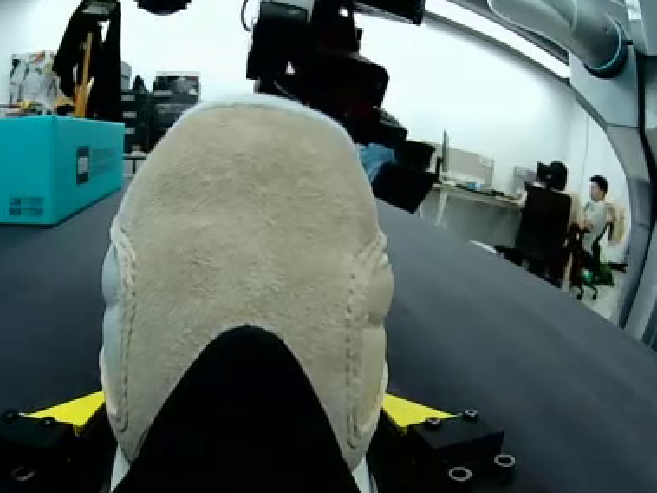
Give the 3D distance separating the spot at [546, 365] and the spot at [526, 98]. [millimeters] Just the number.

4456

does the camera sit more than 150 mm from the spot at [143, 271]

No

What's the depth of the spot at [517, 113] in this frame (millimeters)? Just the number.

3670

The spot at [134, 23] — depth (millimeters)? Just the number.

2437

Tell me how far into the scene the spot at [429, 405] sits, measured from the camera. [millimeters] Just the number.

177

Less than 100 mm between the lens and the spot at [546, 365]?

No

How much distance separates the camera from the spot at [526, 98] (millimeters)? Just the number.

3637

